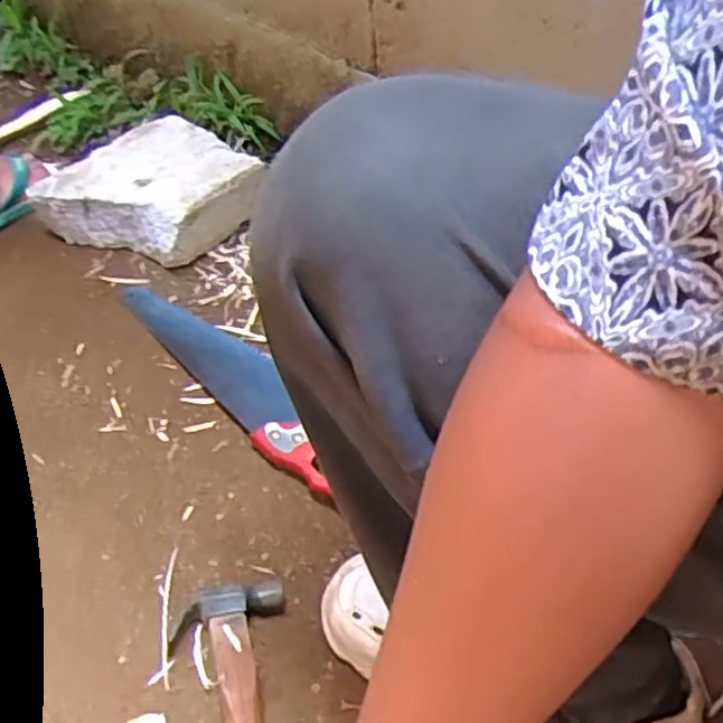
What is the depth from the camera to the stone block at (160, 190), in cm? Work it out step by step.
Edge pixels: (67, 243), (234, 149)
True span across the line of sight ≈ 24.5 cm
Apparent span = √((234 - 67)² + (243 - 149)²) = 192 px
Focal length ≈ 760 px
Distance = focal length · true span / apparent span = 760 · 24.5 / 192 = 97.0 cm
